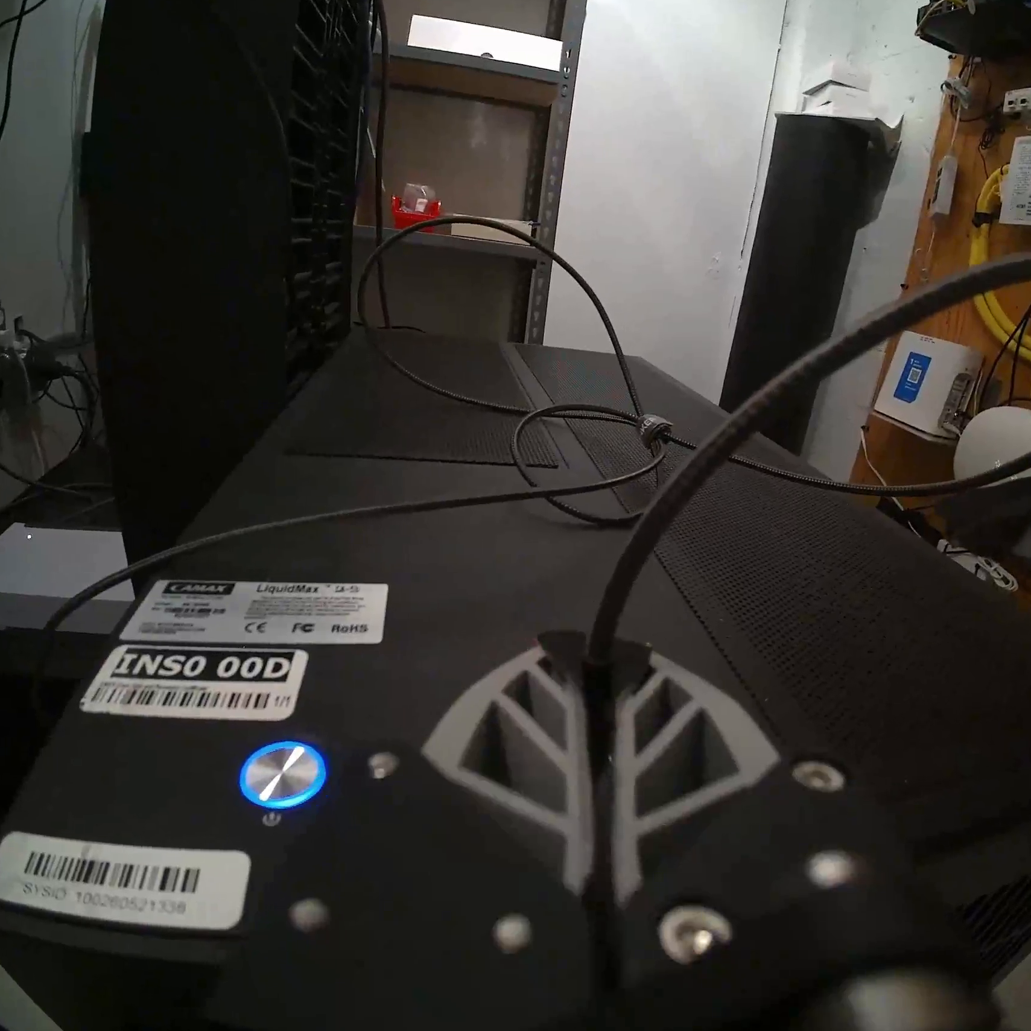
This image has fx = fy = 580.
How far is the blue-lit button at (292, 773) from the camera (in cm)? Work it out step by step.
Actual size: about 1.8 cm
Endpoints: (239, 786), (326, 765)
Size in pixels = sqrt((326 - 239)^2 + (786 - 765)^2) = 89 px
Distance from the camera = focal length * actual size / size in pixels = 580 * 1.8 / 89 = 11.7 cm
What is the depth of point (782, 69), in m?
1.543
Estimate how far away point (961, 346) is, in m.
1.133
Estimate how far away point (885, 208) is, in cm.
145.6
